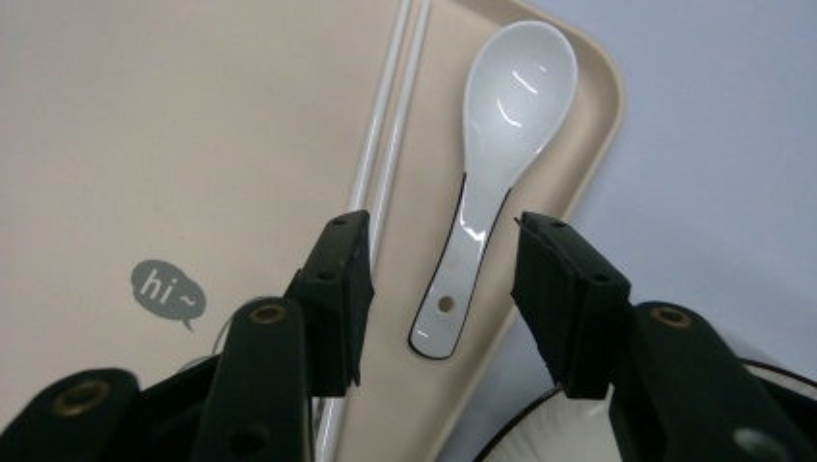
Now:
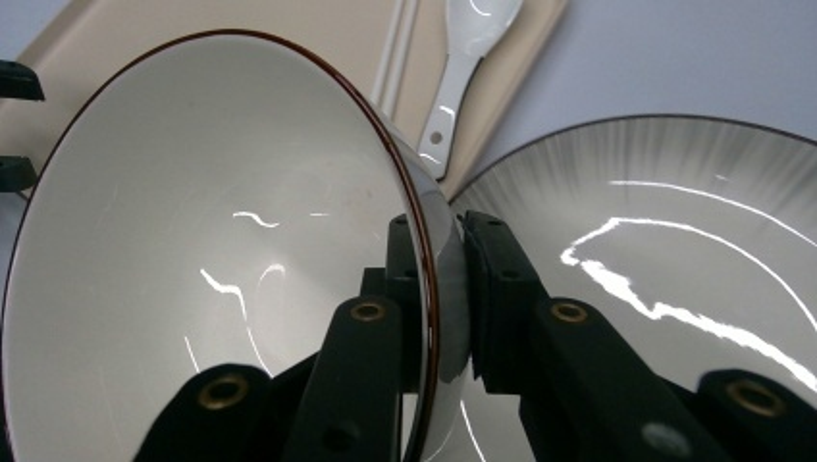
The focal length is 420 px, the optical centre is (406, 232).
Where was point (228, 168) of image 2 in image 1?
hidden
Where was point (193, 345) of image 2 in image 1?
out of view
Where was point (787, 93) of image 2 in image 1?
out of view
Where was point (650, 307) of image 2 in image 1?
out of view
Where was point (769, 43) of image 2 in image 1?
[806, 227]
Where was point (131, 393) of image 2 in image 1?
out of view
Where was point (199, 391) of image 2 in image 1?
on the gripper
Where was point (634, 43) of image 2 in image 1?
[676, 193]
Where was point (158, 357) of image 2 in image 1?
out of view
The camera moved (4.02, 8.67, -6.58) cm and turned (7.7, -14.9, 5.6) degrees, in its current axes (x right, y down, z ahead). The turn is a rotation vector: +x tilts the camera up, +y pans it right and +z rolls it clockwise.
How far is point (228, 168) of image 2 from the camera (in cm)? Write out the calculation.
Match in image 1: hidden, so can't triangulate
Estimated depth ~ 16.5 cm
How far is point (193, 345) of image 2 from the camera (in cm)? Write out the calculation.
Match in image 1: out of view, so can't triangulate
Estimated depth ~ 17.8 cm
